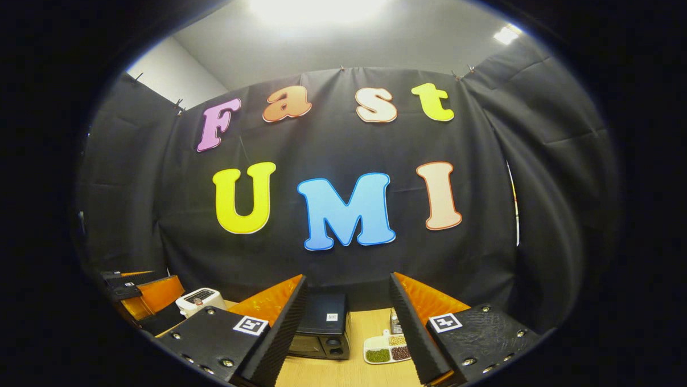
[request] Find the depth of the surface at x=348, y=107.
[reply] Close to 760 mm.
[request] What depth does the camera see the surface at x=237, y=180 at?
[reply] Looks like 706 mm.
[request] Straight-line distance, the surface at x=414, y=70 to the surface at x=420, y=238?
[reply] Approximately 1072 mm.
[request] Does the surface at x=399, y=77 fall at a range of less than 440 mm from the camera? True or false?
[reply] False
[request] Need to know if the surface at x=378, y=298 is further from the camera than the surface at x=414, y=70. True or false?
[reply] False
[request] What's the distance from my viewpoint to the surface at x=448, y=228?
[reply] It's roughly 645 mm from the lens.
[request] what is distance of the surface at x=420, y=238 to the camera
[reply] It's roughly 648 mm from the lens.
